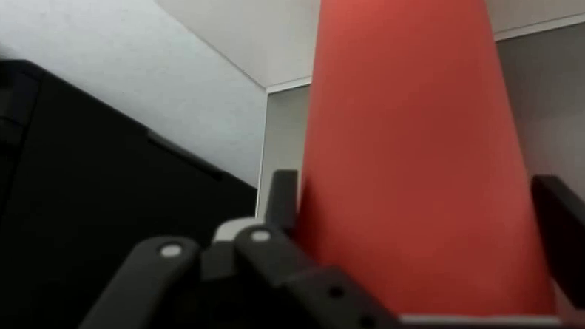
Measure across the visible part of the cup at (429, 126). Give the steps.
Physical span ≈ 6.5 cm
Edges: (304, 155), (510, 108)
Span in the image = sqrt((510 - 304)^2 + (155 - 108)^2) = 211 px
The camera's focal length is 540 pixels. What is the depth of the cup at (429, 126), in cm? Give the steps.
Distance = focal length * physical span / span in the image = 540 * 6.5 / 211 = 16.6 cm
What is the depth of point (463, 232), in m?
0.14
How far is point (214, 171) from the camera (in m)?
0.48
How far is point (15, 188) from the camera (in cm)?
31.1
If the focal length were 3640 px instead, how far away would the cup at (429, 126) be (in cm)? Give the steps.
Distance = focal length * physical span / span in the image = 3640 * 6.5 / 211 = 112.1 cm
